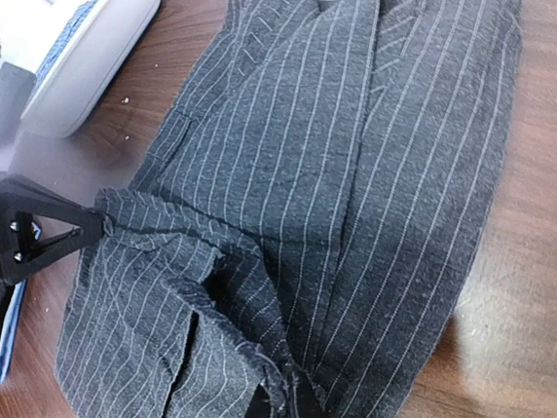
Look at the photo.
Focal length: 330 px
Operator: what's the real distance the surface at x=196, y=2 to the surface at x=434, y=383
No need to be exact.
Robot: 40 centimetres.
Operator: what's the real distance the surface at x=174, y=90 to the surface at x=56, y=265
No need to be exact.
Robot: 21 centimetres.
Operator: what's the real distance the surface at x=159, y=193 to the surface at x=403, y=325
No need to be exact.
Robot: 16 centimetres.
Operator: Could you figure out which of the surface at x=196, y=2 and the surface at x=159, y=193 is farther away?
Robot: The surface at x=196, y=2.
Operator: Is distance camera to the surface at x=174, y=90 smaller than 20 centimetres?
Robot: No.
